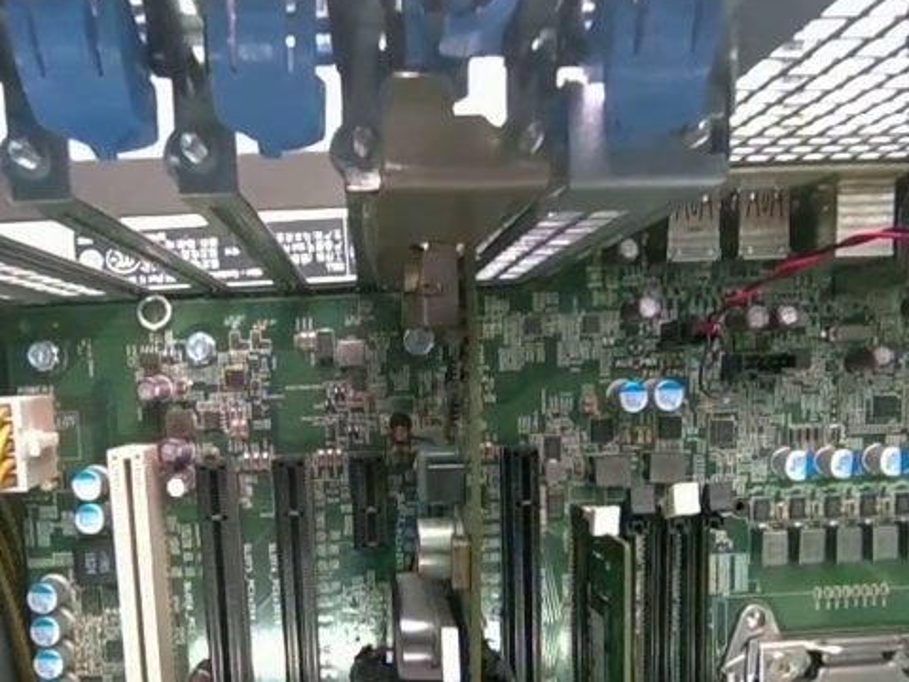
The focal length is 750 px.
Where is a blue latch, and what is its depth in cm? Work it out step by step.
Pixel: (72, 65)
Opposite edges: (24, 84), (143, 54)
Apparent size = √((143 - 24)² + (84 - 54)²) = 123 px
Real size ≈ 1.3 cm
Depth = focal length · real size / apparent size = 750 · 1.3 / 123 = 7.9 cm
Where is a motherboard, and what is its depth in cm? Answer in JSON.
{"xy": [309, 368], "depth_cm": 20.0}
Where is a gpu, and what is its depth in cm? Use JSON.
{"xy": [432, 641], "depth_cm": 13.1}
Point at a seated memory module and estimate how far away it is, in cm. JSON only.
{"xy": [608, 633], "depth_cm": 19.1}
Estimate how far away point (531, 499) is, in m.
0.201
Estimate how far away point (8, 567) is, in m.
0.197
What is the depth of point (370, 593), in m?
0.207
